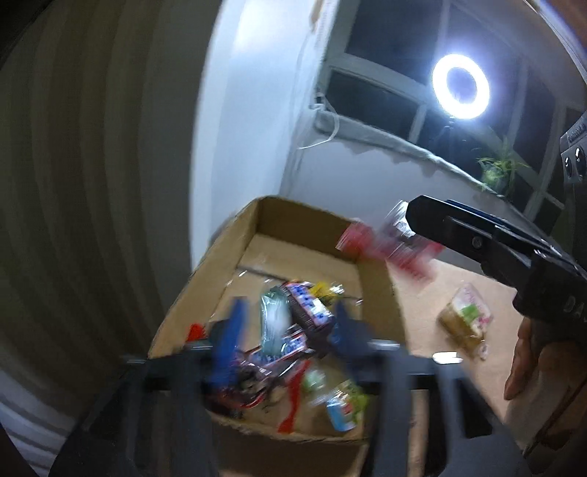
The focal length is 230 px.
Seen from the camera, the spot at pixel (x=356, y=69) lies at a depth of 106.4 centimetres.
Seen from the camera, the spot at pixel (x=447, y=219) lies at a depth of 8.3 centimetres.
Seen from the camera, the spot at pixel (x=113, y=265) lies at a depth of 18.1 centimetres.
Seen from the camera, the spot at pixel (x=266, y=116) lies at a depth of 26.9 centimetres.
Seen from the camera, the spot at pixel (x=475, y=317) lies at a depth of 21.6 centimetres.
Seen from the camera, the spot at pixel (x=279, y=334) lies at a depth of 18.1 centimetres.
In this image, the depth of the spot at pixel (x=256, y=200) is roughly 28.3 centimetres.
